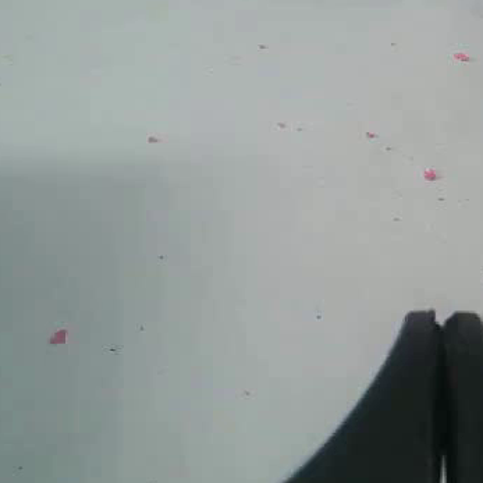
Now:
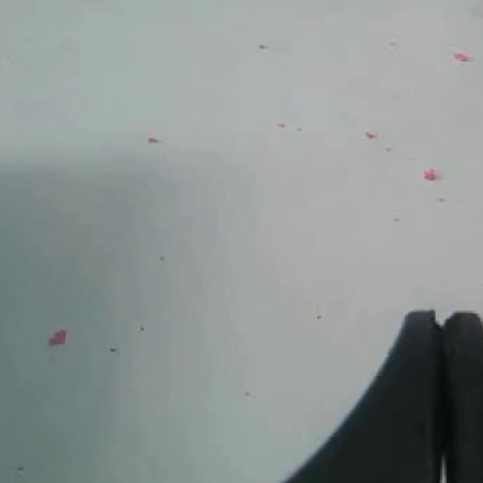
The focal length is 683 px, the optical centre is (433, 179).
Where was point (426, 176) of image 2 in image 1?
[426, 175]
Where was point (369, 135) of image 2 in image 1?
[370, 135]
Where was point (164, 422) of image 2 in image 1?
[163, 422]
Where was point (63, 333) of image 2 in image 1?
[63, 332]
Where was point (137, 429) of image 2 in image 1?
[135, 429]
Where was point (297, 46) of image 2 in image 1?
[297, 46]
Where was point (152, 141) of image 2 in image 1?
[152, 140]
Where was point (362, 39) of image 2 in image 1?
[362, 39]
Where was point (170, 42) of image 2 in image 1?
[170, 42]
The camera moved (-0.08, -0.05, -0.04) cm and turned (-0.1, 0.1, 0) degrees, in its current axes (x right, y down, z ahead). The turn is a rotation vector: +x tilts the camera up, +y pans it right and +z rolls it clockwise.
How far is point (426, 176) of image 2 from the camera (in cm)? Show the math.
Same point in image 1: (426, 175)
Lens distortion: small
Corrected for the turn = (426, 175) rotated by (0.1, -0.1, 0) degrees = (425, 174)
Shift in y = 174 - 176 = -2 px, too small to triangulate
Depth by eye ~ 44.2 cm
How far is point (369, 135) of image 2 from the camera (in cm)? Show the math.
Same point in image 1: (370, 135)
Lens distortion: small
Corrected for the turn = (370, 135) rotated by (0.1, -0.1, 0) degrees = (369, 134)
Shift in y = 134 - 135 = -1 px, too small to triangulate
Depth by eye ~ 47.8 cm
